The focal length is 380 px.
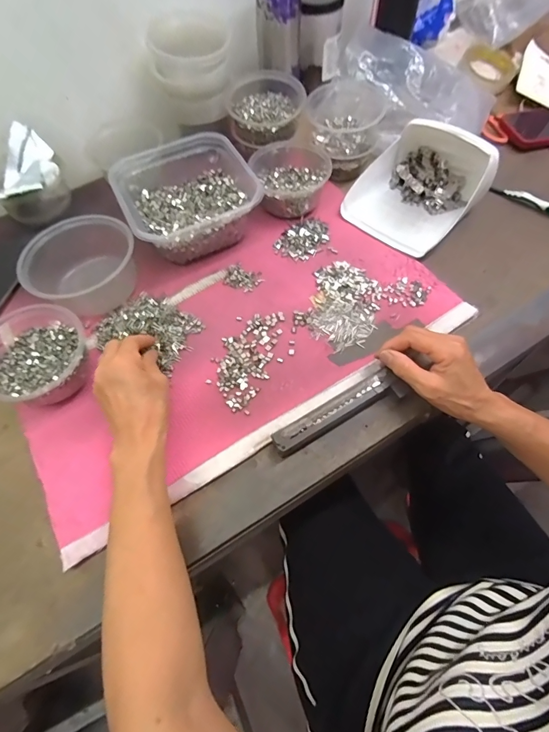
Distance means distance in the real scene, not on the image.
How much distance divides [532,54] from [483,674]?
954 millimetres

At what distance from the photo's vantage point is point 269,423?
41.6 cm

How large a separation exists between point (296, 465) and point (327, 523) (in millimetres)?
222

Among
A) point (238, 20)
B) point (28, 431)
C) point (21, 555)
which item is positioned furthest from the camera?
point (238, 20)

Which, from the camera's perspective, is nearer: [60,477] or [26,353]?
[60,477]

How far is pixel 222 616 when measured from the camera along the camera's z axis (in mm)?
902

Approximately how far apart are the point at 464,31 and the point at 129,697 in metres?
1.099

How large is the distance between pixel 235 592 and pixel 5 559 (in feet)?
2.279

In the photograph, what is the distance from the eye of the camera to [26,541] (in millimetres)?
379

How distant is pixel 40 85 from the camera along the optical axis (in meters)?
0.541

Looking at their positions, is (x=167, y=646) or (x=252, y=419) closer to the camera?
(x=167, y=646)

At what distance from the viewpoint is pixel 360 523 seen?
22.73 inches

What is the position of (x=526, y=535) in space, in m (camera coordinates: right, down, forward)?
(0.366, 0.246, 0.552)

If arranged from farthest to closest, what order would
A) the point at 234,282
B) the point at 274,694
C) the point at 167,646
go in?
1. the point at 274,694
2. the point at 234,282
3. the point at 167,646

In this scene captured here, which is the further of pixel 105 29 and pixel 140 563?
pixel 105 29

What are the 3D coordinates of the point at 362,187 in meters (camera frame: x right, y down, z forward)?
(0.130, -0.264, 0.562)

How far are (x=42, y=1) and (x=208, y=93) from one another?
228 millimetres

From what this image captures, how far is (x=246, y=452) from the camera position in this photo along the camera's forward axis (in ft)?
1.325

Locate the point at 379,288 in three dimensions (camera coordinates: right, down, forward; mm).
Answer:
(135, -100, 489)

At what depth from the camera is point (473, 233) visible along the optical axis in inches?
21.35

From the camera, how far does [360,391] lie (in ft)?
1.336

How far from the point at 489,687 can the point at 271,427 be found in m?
0.261

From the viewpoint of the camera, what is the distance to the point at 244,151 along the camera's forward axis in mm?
603
